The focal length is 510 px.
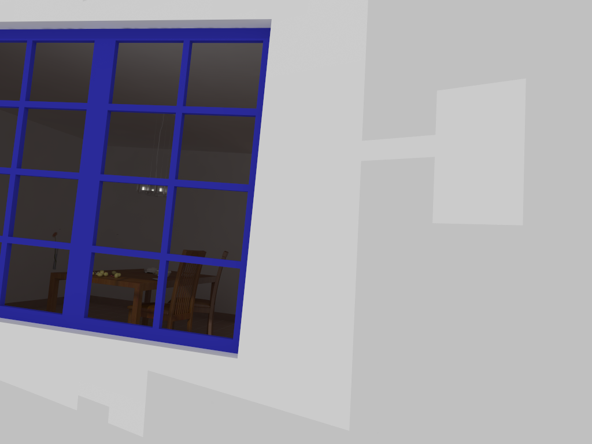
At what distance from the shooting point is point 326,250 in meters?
2.05

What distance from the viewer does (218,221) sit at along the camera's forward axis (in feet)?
25.3

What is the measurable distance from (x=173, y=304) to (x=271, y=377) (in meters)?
2.80

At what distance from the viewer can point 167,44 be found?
11.7 feet

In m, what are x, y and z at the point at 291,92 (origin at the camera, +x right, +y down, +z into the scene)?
(-0.02, -0.54, 2.13)

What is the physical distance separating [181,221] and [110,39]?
5.55m

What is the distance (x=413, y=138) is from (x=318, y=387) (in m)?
1.05

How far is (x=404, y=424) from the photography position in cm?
194

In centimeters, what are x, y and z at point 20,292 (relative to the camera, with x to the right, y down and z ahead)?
(-367, 94, 683)

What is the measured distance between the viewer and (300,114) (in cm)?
212

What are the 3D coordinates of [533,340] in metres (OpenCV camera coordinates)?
(0.86, 0.43, 1.86)

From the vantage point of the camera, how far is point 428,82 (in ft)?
6.59

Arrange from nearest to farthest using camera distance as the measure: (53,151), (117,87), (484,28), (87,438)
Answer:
(484,28) → (87,438) → (117,87) → (53,151)

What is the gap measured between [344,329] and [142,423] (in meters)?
0.97

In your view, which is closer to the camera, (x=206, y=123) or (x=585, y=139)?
(x=585, y=139)

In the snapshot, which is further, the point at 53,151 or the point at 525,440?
the point at 53,151

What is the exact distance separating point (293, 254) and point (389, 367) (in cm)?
58

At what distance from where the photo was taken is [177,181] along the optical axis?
2317 mm

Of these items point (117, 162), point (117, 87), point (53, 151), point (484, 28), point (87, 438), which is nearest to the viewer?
point (484, 28)

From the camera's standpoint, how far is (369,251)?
6.61ft

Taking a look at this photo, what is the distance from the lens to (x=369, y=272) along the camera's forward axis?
2009mm

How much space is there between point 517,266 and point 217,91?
3.36 m
